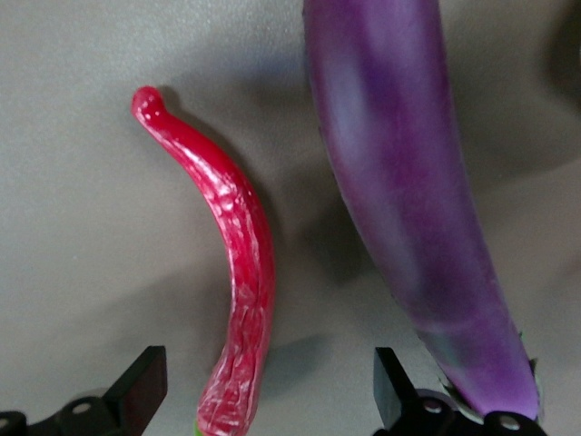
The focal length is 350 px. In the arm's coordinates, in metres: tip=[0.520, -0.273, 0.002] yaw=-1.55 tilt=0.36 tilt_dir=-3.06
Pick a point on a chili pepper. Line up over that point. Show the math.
Chili pepper: pixel (237, 263)
Spot straight below the gripper: (271, 343)
Error right in the image ~ -0.011 m
Error up in the image ~ 0.052 m
Image right, in the arm's axes = (cos(yaw), sin(yaw)) = (cos(-1.55), sin(-1.55)) = (0.021, -1.000)
Image up, in the arm's axes = (-sin(yaw), cos(yaw)) = (1.000, 0.021)
Move = error right * image right + error up * image up = -0.011 * (0.021, -1.000) + 0.052 * (1.000, 0.021) = (0.052, 0.012) m
Target = tip + move = (0.520, -0.273) + (0.052, 0.012) = (0.572, -0.261) m
Distance to move = sqrt(0.052**2 + 0.012**2) = 0.053 m
Already lined up (within 0.02 m)? 0.053 >= 0.02, so no
